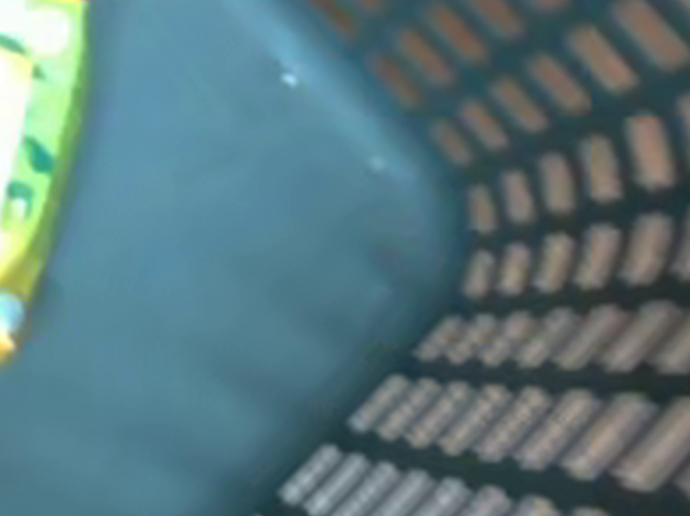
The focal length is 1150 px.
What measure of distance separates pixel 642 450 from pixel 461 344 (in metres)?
0.137

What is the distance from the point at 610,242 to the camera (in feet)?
1.218

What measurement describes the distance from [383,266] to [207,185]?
0.075 meters

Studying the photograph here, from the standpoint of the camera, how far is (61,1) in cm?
38.9

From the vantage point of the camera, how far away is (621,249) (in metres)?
0.366

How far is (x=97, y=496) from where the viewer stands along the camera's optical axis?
1.336ft

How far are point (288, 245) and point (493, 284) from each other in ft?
0.256

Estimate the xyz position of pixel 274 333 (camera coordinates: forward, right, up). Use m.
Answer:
(0.437, -0.028, -0.029)

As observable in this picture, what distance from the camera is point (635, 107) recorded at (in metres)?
0.358

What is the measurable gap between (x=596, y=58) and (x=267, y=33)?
14.3 centimetres

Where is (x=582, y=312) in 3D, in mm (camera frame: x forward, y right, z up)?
(359, 68, -17)

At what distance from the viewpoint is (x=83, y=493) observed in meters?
0.406

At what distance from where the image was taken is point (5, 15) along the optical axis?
1.246 feet

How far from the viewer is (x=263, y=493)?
0.416 m

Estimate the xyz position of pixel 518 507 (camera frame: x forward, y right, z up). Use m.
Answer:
(0.292, 0.041, -0.062)

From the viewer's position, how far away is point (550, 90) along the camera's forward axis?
38.2 centimetres
